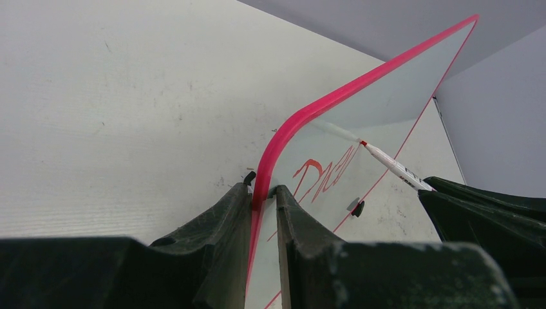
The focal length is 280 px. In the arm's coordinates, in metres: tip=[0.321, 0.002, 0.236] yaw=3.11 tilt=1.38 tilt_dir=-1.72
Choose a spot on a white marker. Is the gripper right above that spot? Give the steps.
White marker: at (398, 170)
Spot straight below the gripper: (261, 189)
Gap right in the picture: about 0.136 m
Gap up in the picture: about 0.046 m
Picture right, in the arm's axes = (cos(yaw), sin(yaw)) = (cos(3.11), sin(3.11)) = (-1.000, 0.032)
Picture up, in the arm's axes = (-sin(yaw), cos(yaw)) = (-0.032, -1.000)
Move = gap right * picture right + gap up * picture up = 0.136 * (-1.000, 0.032) + 0.046 * (-0.032, -1.000) = (-0.137, -0.042) m
Target = tip + move = (0.321, 0.002) + (-0.137, -0.042) = (0.184, -0.040) m
Distance to move = sqrt((-0.137)^2 + (-0.042)^2) = 0.143 m
Lined up (within 0.02 m)? 0.143 >= 0.02, so no
